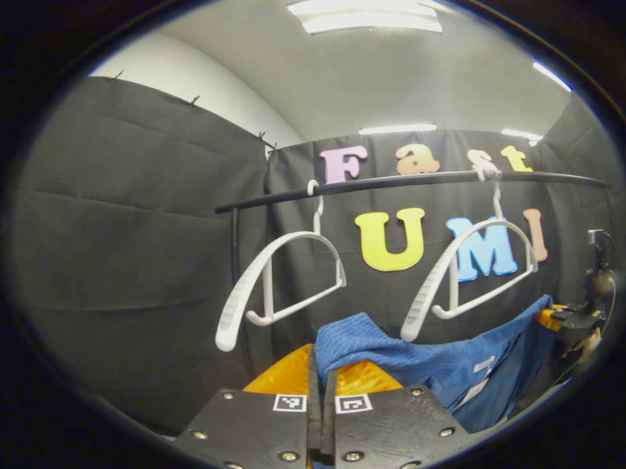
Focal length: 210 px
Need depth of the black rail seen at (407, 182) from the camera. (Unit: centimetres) 26.9
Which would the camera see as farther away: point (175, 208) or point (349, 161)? point (349, 161)
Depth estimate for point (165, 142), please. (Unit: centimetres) 65.5
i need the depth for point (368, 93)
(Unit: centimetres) 190.5
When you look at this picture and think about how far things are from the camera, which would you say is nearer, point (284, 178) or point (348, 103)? point (284, 178)
